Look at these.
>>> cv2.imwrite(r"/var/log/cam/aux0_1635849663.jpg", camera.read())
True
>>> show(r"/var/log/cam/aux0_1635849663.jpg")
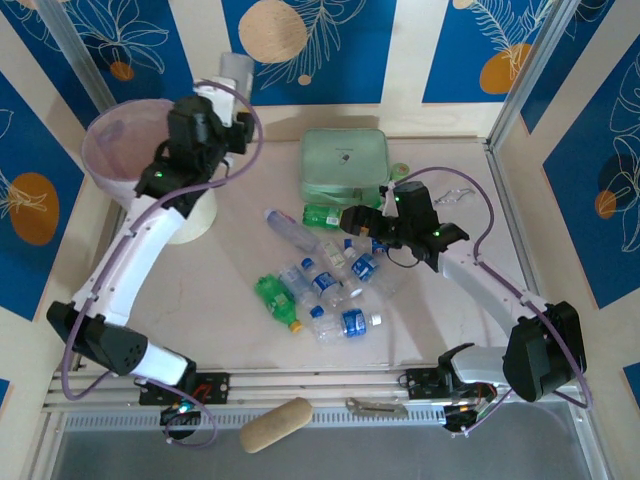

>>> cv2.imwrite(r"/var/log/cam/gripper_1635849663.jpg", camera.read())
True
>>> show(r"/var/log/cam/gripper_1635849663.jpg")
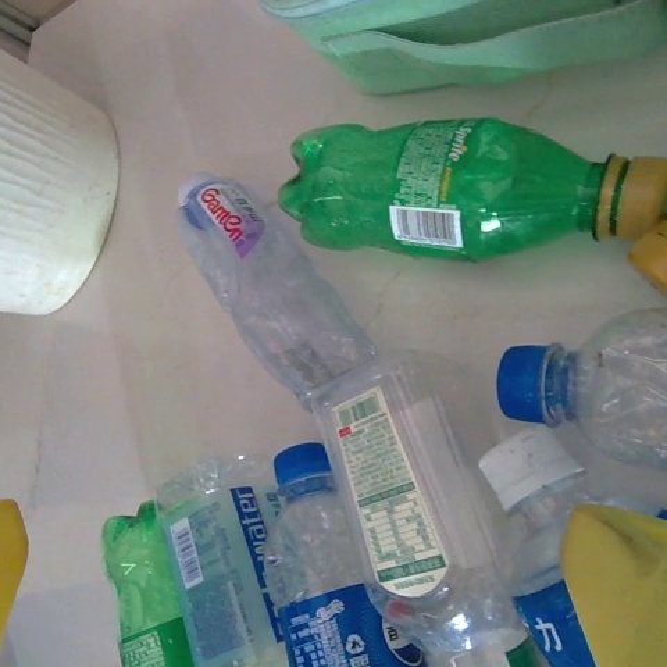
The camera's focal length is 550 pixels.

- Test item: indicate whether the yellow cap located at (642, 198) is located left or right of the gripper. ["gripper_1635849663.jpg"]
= right
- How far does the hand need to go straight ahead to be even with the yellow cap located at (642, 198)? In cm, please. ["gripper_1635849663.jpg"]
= 12.0
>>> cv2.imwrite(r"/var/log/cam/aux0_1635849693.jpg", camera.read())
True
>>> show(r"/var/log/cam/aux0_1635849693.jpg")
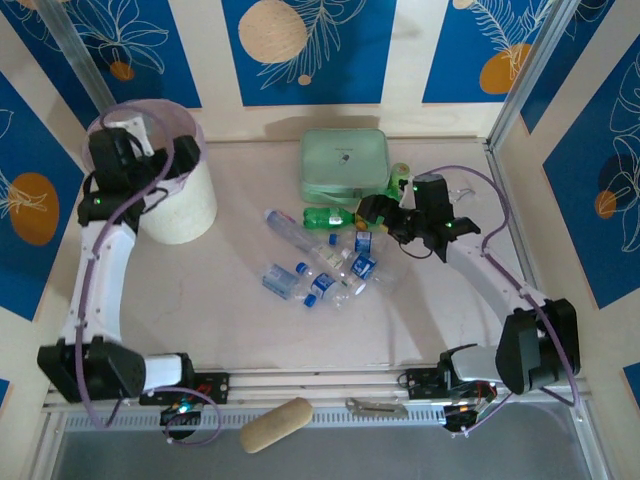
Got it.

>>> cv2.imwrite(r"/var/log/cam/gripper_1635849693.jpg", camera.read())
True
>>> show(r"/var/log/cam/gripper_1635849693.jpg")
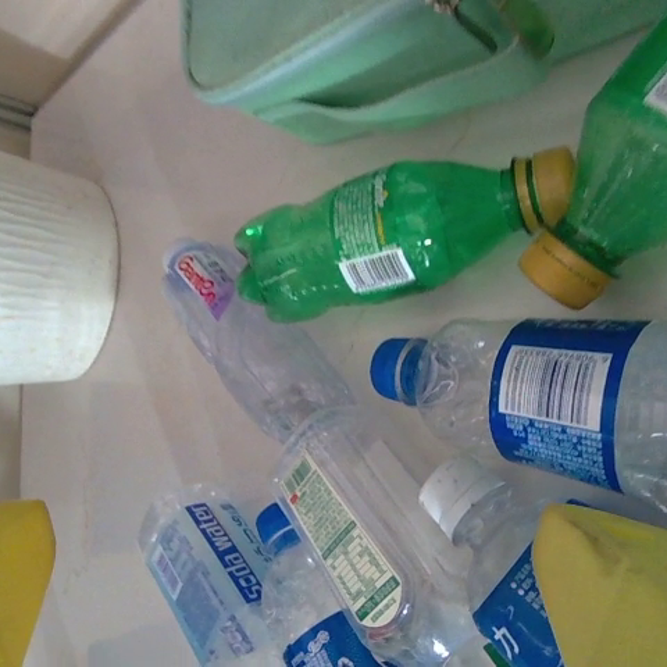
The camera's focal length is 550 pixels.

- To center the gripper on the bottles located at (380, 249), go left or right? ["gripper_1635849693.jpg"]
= right
